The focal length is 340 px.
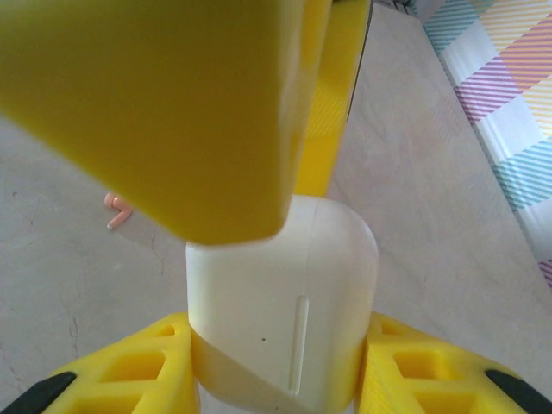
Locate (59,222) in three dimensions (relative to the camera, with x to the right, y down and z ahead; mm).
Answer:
(-159, 11, 252)

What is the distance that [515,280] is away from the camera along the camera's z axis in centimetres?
47.0

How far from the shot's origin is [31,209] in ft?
0.81

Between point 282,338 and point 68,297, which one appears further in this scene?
point 68,297

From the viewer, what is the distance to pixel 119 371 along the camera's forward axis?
0.07 m

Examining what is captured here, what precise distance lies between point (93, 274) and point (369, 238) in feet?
0.78

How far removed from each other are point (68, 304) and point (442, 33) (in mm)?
783

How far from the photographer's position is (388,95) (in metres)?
0.52

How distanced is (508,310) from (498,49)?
446 millimetres

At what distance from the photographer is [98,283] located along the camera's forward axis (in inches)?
9.72

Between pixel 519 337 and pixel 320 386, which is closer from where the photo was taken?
pixel 320 386

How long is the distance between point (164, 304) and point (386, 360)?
224 millimetres

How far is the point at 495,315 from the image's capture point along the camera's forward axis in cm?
42.2

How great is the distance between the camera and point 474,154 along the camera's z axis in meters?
0.56

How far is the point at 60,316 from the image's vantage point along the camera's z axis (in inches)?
8.99

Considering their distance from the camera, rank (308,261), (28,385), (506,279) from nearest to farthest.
(308,261) → (28,385) → (506,279)

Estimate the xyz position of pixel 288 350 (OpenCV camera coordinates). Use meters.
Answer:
(0.003, 0.029, 0.068)
